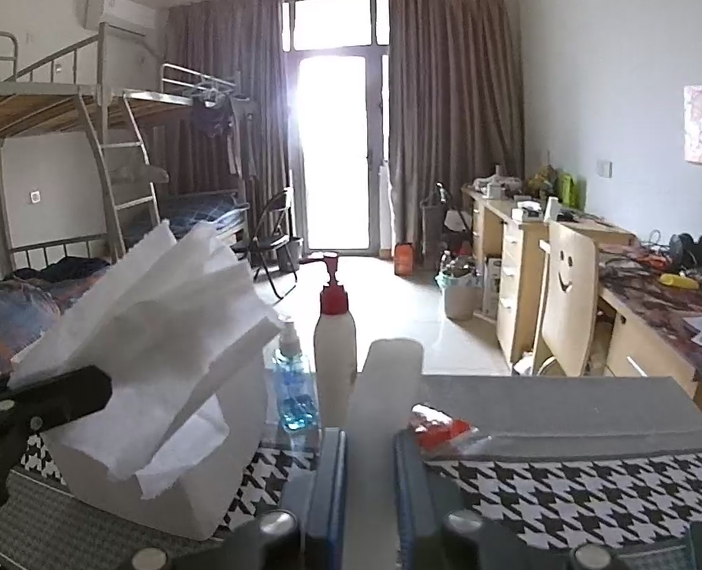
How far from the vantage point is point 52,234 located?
7.967ft

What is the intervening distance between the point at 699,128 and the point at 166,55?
13.978ft

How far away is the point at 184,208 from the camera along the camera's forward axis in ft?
11.207

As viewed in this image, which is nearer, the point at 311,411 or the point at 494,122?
the point at 311,411

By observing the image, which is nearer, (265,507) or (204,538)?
(204,538)

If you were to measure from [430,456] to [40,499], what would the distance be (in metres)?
0.409

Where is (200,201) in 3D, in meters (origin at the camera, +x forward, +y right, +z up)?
(3.591, -1.349, 0.776)

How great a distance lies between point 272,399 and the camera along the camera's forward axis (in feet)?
1.573

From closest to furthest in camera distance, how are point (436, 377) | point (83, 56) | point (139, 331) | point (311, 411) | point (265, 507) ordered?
1. point (139, 331)
2. point (265, 507)
3. point (311, 411)
4. point (436, 377)
5. point (83, 56)

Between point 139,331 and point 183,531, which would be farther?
point 183,531

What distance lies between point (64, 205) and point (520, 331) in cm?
305.7

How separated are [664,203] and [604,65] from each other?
921 mm

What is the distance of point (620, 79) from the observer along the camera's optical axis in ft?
5.137

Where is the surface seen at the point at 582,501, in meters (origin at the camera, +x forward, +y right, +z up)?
(0.300, 0.208, -0.189)

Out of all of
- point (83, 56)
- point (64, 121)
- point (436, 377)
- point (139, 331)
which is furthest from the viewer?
point (83, 56)

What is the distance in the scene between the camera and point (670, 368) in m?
0.578

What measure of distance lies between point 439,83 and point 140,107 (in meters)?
2.411

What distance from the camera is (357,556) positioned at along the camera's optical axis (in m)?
0.096

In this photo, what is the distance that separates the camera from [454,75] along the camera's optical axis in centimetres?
329.7

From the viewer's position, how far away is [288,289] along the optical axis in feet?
10.403

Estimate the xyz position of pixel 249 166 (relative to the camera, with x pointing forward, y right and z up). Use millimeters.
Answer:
(3598, -904, 1066)

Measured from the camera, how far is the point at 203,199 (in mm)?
3638

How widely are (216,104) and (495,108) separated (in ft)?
7.534
